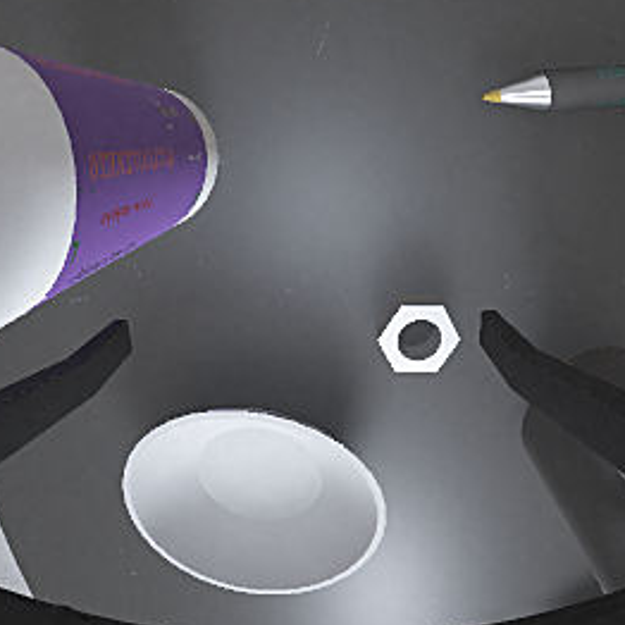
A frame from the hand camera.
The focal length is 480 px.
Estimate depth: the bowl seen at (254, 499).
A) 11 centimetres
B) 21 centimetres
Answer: B
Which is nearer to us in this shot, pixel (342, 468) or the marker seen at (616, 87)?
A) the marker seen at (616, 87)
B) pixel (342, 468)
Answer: A
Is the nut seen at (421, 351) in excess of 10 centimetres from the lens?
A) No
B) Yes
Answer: B
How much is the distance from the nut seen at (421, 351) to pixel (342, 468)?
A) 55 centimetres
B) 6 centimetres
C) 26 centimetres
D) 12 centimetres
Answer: B
